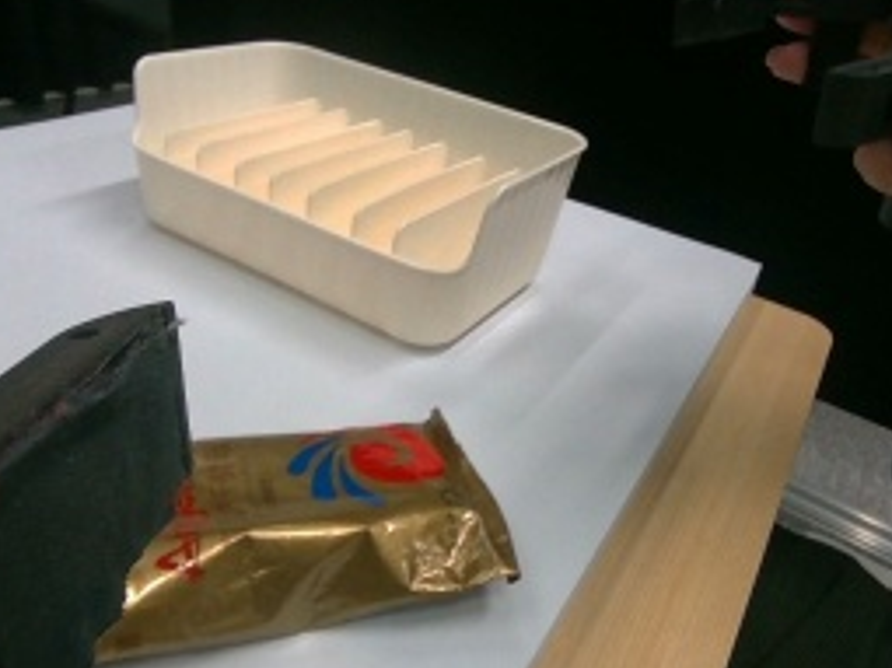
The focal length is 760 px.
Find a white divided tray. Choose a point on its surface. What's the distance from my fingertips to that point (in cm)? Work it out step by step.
Where the fingertips would meet: pixel (537, 362), depth ≈ 11.4 cm
White divided tray: pixel (365, 176), depth ≈ 40.9 cm
Ahead = object depth − fingertip depth = 40.9 − 11.4 = 29.5 cm
Right of the fingertips ≈ -6.7 cm
Down from the fingertips ≈ -8.0 cm
Total distance = √(ahead² + right² + down²) = √(29.5² + (-6.7)² + (-8.0)²) = 31.3 cm
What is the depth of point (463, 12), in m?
1.195
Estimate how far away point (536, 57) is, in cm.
113.2
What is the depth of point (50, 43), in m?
2.425
